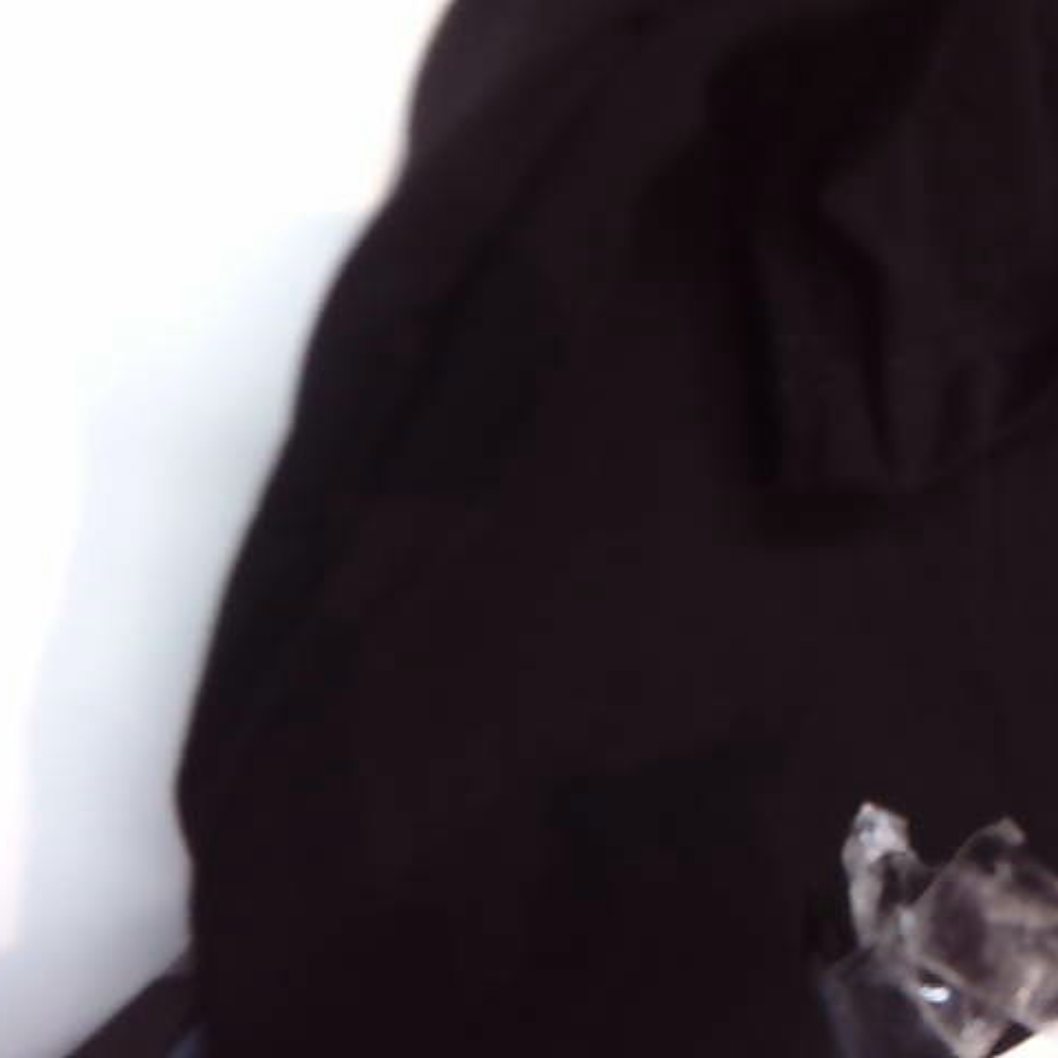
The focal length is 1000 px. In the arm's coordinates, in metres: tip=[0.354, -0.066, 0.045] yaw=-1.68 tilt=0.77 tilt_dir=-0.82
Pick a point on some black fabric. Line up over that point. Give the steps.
Black fabric: pixel (799, 435)
Spot straight below the gripper: (429, 865)
Error right in the picture ≈ 0.058 m
Error up in the picture ≈ 0.056 m
Picture right, in the arm's axes = (cos(yaw), sin(yaw)) = (cos(-1.68), sin(-1.68)) = (-0.109, -0.994)
Picture up, in the arm's axes = (-sin(yaw), cos(yaw)) = (0.994, -0.109)
Move = error right · picture right + error up · picture up = 0.058 · (-0.109, -0.994) + 0.056 · (0.994, -0.109) = (0.049, -0.064) m
Target = tip + move = (0.354, -0.066) + (0.049, -0.064) = (0.403, -0.130) m
Length of the move = √(0.049² + (-0.064)²) = 0.081 m
Lined up to begin with (within 0.02 m)? 0.081 ≥ 0.02, so no
